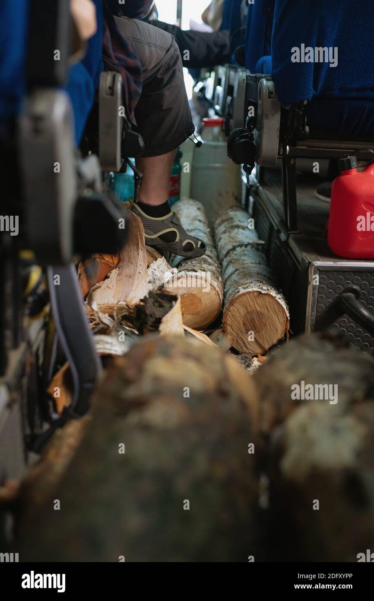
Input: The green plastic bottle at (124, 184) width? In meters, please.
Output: about 0.08 m
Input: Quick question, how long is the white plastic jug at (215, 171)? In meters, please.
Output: about 0.40 m
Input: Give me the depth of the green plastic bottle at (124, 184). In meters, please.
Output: about 2.94 m
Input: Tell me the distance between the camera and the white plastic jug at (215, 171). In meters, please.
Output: about 3.12 m
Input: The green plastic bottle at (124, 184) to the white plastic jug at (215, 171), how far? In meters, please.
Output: about 0.39 m
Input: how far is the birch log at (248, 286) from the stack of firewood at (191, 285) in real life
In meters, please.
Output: about 0.15 m
